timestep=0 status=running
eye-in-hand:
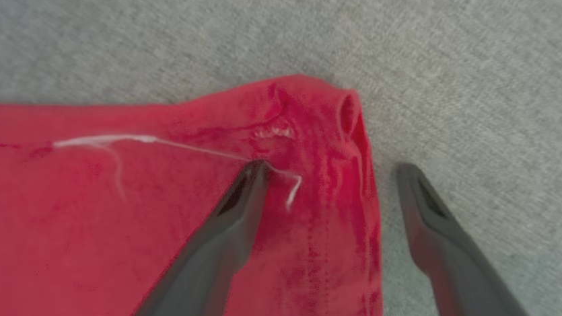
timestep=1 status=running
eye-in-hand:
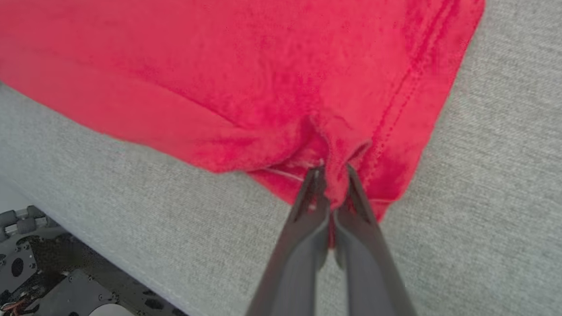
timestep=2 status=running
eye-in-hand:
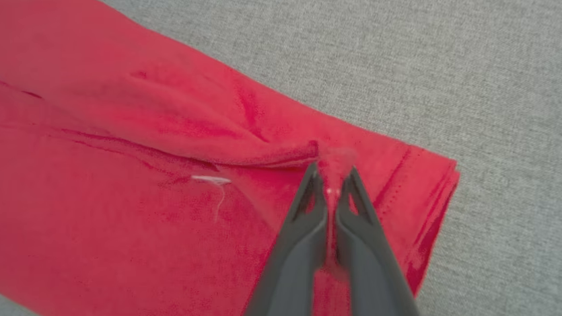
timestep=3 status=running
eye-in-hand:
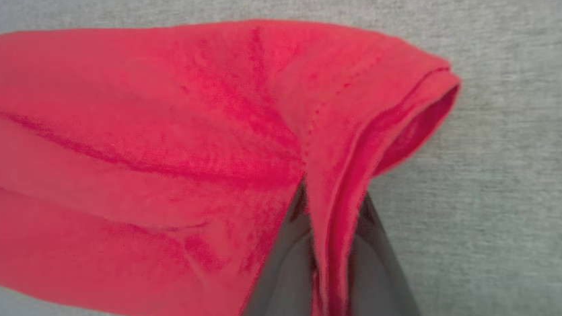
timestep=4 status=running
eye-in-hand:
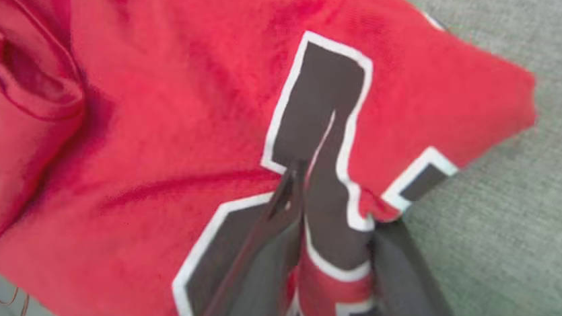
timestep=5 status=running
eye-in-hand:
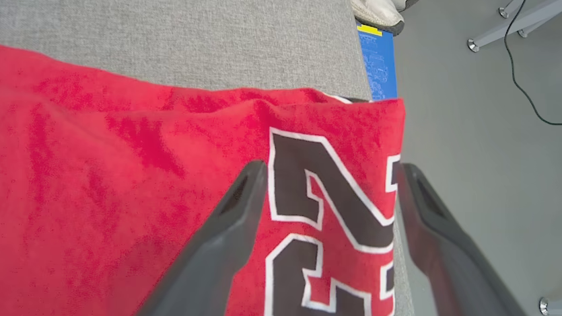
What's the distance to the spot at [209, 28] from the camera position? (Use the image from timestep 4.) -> Around 0.113 m.
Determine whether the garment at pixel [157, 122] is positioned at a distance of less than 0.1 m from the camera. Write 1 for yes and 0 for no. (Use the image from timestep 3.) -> 0
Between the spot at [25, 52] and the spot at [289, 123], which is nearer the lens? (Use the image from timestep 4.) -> The spot at [289, 123], I think.
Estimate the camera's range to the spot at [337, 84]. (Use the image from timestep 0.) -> Its depth is about 0.095 m.
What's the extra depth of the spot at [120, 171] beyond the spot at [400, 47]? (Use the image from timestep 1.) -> About 0.068 m further away.
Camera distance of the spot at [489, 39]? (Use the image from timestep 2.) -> Depth: 0.153 m.
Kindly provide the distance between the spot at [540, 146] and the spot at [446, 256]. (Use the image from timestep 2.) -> I'd say 0.066 m.
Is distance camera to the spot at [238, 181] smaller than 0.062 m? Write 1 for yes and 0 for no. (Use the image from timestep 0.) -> 0
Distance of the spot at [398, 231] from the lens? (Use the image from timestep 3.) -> Around 0.107 m.
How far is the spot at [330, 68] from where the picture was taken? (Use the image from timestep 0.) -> The depth is 0.094 m.
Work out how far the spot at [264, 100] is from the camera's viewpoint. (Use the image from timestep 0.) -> 0.093 m from the camera.
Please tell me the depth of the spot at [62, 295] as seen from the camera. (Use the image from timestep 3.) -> It's about 0.174 m away.
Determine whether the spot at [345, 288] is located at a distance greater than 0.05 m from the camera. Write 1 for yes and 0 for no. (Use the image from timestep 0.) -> 1
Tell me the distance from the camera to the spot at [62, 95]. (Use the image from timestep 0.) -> Around 0.103 m.
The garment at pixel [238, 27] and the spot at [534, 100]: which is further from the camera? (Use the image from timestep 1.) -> That would be the garment at pixel [238, 27].
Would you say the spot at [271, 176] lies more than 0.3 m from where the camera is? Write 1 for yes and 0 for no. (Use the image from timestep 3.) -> 0
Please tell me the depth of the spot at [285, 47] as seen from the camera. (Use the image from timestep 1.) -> Somewhere near 0.144 m.
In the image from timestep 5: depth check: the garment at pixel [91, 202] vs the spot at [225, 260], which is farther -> The garment at pixel [91, 202] is farther.
